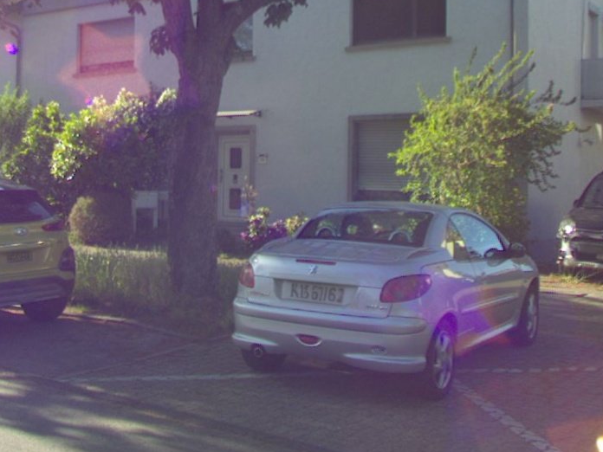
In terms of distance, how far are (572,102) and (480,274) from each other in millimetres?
9680

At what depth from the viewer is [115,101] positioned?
65.3 feet

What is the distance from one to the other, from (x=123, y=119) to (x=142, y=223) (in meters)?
2.80

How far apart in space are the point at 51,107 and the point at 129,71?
226 cm

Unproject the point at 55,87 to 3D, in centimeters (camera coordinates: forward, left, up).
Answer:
(2265, 667, 363)

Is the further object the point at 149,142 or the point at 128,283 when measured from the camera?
the point at 149,142

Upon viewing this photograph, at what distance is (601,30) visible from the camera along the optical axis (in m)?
21.3

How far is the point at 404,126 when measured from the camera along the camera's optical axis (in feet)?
58.7

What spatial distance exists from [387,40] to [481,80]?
2252 mm

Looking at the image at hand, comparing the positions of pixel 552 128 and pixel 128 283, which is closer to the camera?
pixel 128 283

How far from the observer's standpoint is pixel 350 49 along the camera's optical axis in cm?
1819

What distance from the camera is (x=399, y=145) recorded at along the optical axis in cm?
1797

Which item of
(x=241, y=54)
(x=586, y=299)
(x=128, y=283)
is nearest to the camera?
(x=128, y=283)

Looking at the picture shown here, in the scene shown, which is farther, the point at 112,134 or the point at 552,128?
the point at 112,134

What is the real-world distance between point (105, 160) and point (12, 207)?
10.0 metres

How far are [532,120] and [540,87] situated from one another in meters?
1.80

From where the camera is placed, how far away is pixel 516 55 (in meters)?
16.6

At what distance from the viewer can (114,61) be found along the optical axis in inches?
856

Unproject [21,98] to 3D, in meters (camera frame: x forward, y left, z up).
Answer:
(23.37, 7.89, 3.47)

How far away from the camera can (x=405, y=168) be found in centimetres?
1791

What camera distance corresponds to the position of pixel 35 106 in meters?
23.0

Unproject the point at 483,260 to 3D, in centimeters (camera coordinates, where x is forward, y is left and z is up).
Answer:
(747, -145, -26)

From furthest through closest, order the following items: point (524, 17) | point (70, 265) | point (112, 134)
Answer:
point (112, 134)
point (524, 17)
point (70, 265)
